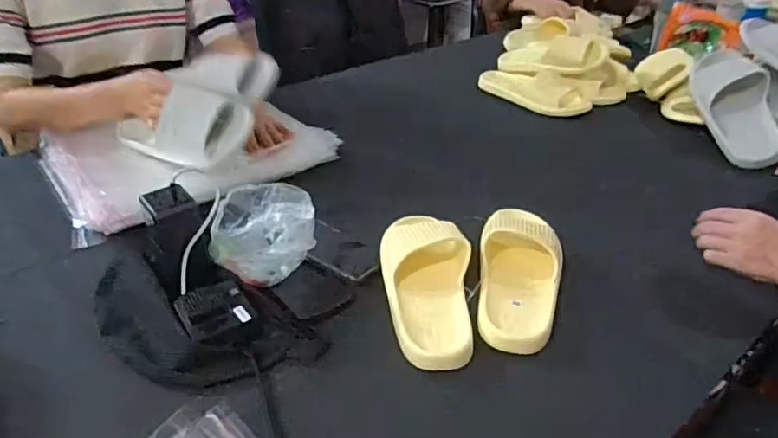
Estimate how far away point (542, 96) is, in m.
1.126
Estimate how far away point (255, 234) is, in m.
0.637
